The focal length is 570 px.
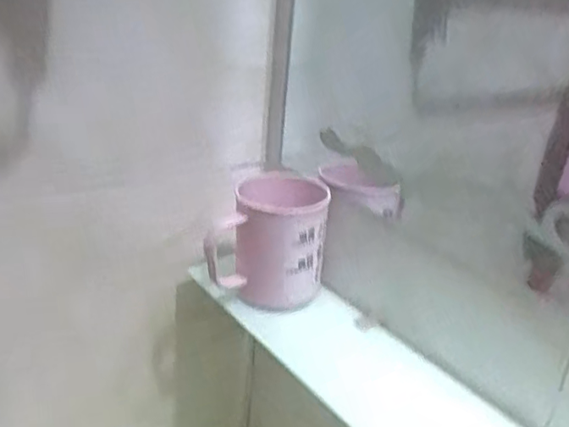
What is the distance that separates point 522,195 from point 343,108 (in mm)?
501

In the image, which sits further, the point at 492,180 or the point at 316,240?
the point at 492,180

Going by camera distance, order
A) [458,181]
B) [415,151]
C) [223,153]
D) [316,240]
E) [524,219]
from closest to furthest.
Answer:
[316,240]
[223,153]
[415,151]
[458,181]
[524,219]

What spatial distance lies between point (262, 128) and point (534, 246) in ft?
2.240

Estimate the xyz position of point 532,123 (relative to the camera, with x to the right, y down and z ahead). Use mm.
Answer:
(417, -152, 961)

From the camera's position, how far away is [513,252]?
1054 mm

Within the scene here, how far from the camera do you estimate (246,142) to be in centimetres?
55.9

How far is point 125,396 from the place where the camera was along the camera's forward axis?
61.1 centimetres

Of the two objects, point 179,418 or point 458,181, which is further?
point 458,181

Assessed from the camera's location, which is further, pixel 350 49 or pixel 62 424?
pixel 350 49

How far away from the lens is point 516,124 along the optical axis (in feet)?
3.099

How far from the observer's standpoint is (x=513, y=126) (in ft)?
3.095

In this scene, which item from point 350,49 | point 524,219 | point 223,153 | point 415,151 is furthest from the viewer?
point 524,219

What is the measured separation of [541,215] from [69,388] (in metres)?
0.842

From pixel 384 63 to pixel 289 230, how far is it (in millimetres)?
335

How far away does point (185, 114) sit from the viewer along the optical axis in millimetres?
445

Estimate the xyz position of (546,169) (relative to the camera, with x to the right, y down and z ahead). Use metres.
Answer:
(0.470, -0.078, 1.024)

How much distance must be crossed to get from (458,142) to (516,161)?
6.06 inches

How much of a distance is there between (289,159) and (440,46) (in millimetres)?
295

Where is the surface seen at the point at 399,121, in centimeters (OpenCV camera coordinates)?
(15.9, -12.7, 79.0)

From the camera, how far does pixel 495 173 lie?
0.975 meters

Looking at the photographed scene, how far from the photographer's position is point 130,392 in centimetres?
61.4

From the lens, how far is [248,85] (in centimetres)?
50.1
